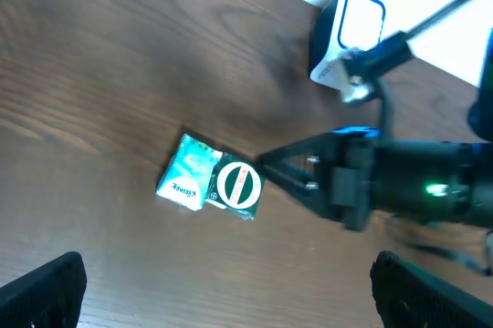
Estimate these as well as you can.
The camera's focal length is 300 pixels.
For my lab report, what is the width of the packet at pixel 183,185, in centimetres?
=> 4.8 cm
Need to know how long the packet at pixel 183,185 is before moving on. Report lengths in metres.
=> 0.074 m
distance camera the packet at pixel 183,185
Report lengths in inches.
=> 12.9 in
